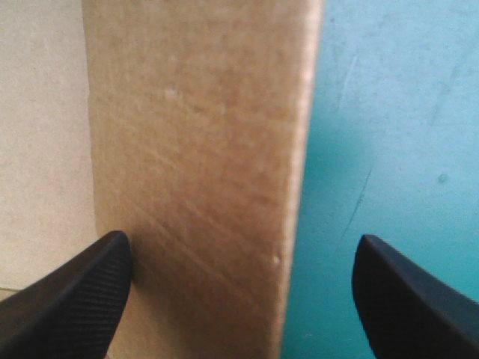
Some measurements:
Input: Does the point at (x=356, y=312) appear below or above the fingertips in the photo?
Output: Below
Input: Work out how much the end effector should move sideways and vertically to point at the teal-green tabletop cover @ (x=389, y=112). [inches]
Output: Right: 2.5 inches / up: 1.4 inches
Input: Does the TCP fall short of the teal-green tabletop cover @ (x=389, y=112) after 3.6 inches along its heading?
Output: No
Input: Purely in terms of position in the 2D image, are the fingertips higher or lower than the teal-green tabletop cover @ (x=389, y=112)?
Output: Lower
